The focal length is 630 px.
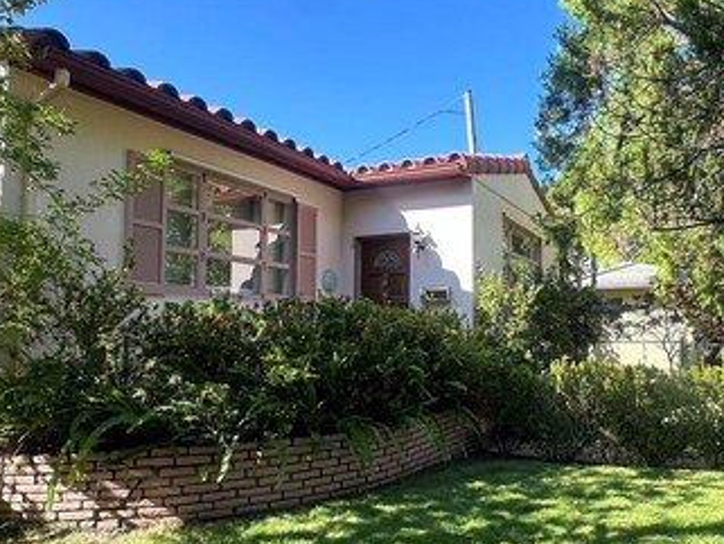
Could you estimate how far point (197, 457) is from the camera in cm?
508

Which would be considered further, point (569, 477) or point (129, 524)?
point (569, 477)

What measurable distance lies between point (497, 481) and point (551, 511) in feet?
3.55

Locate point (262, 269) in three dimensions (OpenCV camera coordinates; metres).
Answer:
(-1.43, -0.02, 9.80)

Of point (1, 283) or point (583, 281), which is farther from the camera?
point (583, 281)

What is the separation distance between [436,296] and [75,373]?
660cm

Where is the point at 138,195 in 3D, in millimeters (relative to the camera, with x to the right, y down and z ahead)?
(-2567, -887, 7843)

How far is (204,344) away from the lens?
5.74 m

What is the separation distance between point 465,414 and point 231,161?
187 inches

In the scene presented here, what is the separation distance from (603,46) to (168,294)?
5811 mm

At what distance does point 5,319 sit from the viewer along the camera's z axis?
5596mm

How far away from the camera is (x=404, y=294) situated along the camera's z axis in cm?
1126

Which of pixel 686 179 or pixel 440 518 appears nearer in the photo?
pixel 686 179

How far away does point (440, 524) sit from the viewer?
15.4 feet

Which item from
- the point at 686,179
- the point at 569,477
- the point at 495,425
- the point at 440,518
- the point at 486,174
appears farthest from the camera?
the point at 486,174

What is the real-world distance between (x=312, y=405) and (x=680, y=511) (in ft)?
10.5

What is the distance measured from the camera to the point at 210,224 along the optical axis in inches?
353

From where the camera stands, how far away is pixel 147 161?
21.5 feet

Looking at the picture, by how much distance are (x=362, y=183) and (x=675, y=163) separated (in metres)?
7.66

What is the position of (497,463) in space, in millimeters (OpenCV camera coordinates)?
(1535, 2143, 6824)

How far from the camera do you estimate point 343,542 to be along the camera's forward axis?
174 inches

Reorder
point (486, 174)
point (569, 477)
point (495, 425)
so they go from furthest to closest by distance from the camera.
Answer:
point (486, 174), point (495, 425), point (569, 477)

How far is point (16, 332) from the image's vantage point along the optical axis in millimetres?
5615
